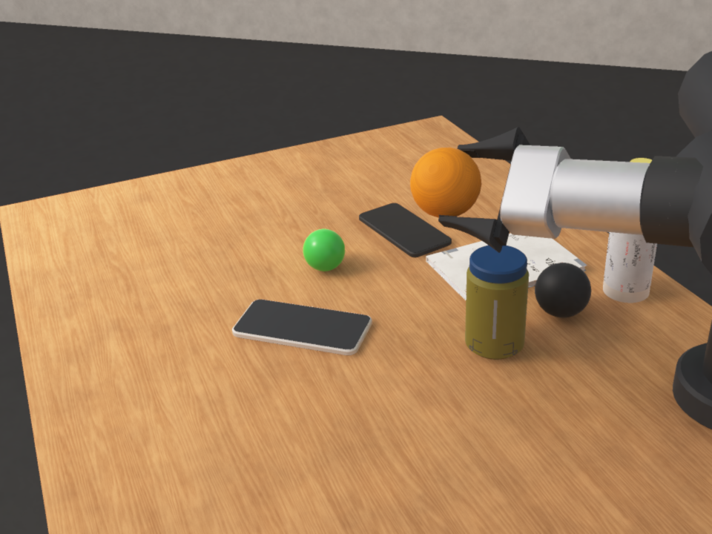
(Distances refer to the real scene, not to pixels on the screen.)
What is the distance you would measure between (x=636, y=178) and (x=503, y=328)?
12.27 inches

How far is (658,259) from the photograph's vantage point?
2.467 m

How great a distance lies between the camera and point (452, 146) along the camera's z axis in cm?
152.5

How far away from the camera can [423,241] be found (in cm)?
123.2

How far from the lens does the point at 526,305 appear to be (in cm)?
98.8

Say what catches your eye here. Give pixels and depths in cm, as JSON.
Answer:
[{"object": "ball", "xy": [323, 250], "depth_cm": 115.6}]

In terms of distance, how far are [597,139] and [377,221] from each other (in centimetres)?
211.3

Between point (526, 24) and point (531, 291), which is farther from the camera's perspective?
point (526, 24)

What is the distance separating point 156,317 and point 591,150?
2.322 meters

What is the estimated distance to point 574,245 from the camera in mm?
1220

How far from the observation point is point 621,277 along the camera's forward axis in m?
1.082

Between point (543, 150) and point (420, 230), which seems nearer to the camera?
point (543, 150)

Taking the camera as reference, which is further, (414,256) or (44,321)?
(414,256)

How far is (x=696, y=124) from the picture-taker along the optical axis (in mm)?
762

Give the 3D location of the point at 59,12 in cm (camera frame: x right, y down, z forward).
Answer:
(-159.9, -137.1, 476.2)

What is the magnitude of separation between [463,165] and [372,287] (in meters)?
0.386

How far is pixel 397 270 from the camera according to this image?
46.68 inches

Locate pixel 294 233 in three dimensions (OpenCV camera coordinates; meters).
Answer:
(-0.089, -0.049, 1.286)
